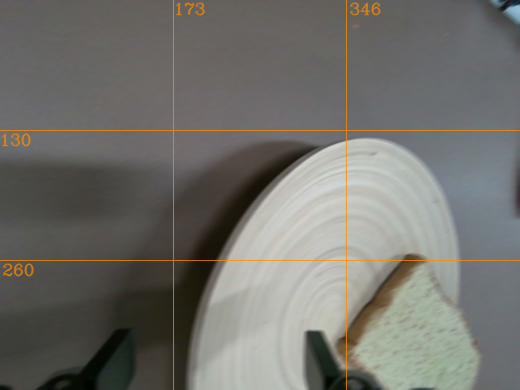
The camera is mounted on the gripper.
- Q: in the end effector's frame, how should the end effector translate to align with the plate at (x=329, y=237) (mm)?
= 80 to the right / 41 up
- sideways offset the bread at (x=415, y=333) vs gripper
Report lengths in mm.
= 170 to the right
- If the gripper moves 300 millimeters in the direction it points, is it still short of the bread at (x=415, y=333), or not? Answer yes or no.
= No.
